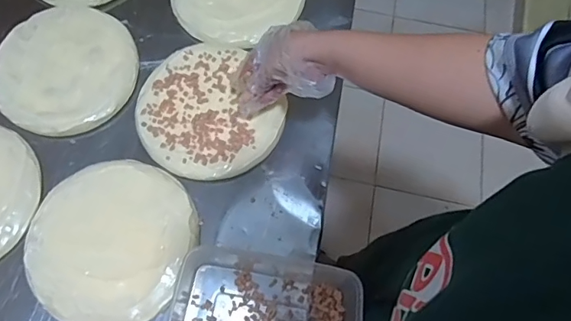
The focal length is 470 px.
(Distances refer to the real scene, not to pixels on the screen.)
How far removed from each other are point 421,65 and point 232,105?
274mm

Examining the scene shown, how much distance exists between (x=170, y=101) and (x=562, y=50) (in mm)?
447

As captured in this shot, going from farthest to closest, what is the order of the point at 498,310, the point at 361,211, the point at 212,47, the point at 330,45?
the point at 361,211
the point at 212,47
the point at 330,45
the point at 498,310

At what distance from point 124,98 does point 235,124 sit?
0.525ft

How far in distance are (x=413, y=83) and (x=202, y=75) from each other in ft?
1.008

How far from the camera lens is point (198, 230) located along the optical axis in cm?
57.1

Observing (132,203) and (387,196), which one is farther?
(387,196)

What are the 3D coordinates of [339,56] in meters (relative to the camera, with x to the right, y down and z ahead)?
(0.053, -0.105, 0.472)

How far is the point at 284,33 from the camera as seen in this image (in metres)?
0.506

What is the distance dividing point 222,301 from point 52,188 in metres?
0.261

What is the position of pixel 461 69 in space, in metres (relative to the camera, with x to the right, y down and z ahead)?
(0.148, -0.078, 0.412)

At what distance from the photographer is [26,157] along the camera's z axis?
1.907 feet

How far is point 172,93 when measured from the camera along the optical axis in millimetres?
628

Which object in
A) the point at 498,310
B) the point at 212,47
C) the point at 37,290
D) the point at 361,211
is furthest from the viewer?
the point at 361,211

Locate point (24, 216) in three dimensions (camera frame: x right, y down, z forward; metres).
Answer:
(-0.330, 0.072, 0.566)

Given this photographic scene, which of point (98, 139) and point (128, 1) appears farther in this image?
point (128, 1)

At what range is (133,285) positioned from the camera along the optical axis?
54.2 cm

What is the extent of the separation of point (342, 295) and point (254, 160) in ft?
0.628

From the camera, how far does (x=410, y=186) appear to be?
139.2 cm

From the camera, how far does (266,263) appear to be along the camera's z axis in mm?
581

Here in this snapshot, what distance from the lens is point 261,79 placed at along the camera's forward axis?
1.788 feet

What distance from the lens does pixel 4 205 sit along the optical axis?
559 mm

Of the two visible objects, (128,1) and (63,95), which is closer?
(63,95)
